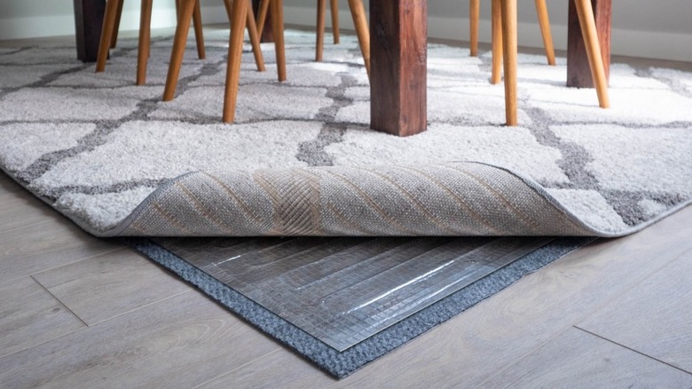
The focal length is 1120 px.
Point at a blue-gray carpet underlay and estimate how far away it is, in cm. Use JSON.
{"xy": [374, 340], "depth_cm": 131.0}
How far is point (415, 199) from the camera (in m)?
1.55
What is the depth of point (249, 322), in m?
1.36
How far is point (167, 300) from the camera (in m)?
1.42
